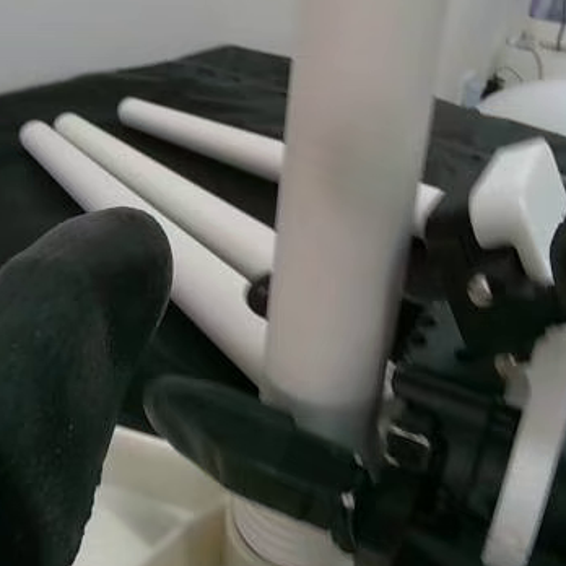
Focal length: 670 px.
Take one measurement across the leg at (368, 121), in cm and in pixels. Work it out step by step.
Physical size ≈ 3.3 cm
Edges: (287, 113), (428, 127)
Apparent size = √((428 - 287)² + (127 - 113)²) = 142 px
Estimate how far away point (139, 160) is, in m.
0.429
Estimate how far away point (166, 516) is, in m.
0.223
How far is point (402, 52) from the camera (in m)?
0.142
